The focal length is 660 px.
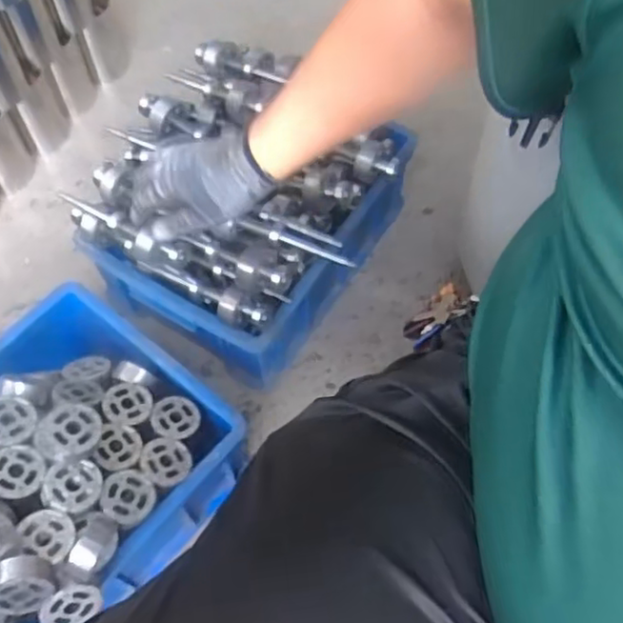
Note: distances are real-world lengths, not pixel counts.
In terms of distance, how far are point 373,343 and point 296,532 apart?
1.884 feet

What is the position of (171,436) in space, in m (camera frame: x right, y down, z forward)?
(-0.147, 0.132, 0.692)

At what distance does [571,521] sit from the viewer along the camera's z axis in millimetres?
301

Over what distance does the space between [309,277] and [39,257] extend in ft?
1.425

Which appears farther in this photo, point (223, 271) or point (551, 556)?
point (223, 271)

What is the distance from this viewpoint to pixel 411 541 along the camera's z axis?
35.5cm

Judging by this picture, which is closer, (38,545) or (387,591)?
(387,591)

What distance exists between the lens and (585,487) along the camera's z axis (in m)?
0.297

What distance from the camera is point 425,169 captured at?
3.314 ft

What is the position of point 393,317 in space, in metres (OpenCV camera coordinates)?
(0.115, 0.009, 0.918)

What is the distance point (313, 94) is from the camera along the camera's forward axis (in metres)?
0.516

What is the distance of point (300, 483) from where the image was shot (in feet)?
1.262

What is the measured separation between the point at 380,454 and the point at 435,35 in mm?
279

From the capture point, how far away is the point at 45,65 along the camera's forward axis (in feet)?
3.198

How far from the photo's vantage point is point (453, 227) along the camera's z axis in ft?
3.292

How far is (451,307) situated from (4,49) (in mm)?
719

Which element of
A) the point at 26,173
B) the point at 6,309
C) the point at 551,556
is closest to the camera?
the point at 551,556

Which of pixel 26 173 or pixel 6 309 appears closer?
pixel 6 309

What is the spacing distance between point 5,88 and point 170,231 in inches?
18.35

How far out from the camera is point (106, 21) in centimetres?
106.1

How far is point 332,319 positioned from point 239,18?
2.216 ft

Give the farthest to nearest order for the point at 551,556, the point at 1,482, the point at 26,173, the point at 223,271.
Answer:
1. the point at 26,173
2. the point at 223,271
3. the point at 1,482
4. the point at 551,556

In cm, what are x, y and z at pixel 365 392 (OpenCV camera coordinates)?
(3.9, 5.9, 47.6)
